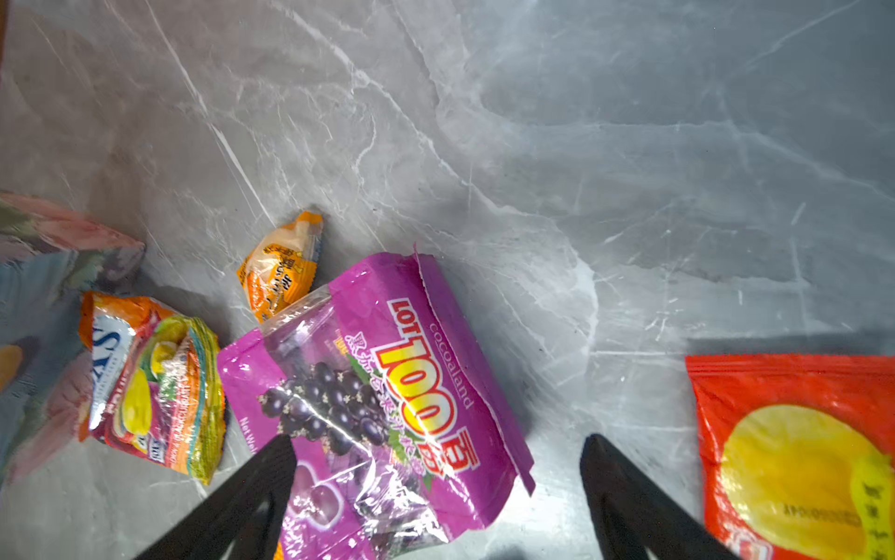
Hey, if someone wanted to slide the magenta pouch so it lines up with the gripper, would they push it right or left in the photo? right
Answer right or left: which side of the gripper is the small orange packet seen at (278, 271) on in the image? left
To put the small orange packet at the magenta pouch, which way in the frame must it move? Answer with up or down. down
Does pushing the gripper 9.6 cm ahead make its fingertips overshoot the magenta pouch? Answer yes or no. yes
